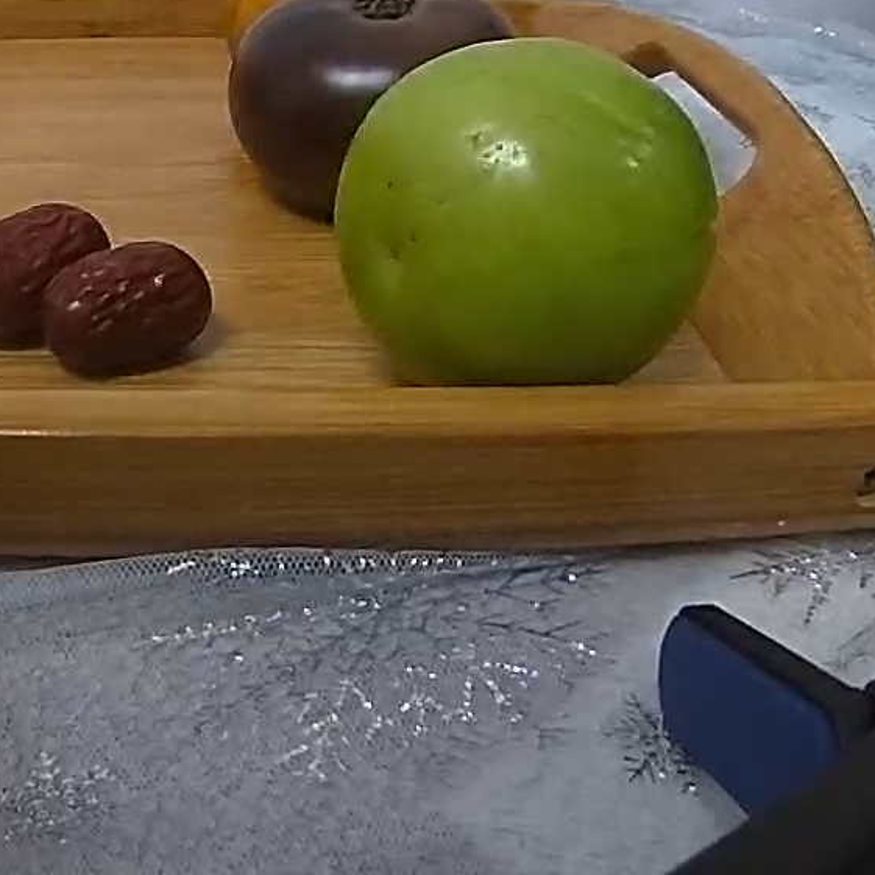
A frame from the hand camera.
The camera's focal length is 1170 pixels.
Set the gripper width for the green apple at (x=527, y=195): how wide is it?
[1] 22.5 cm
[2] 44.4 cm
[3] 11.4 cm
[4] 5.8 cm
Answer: [4] 5.8 cm
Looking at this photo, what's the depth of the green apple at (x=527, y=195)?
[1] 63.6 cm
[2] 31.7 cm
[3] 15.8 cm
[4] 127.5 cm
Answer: [3] 15.8 cm
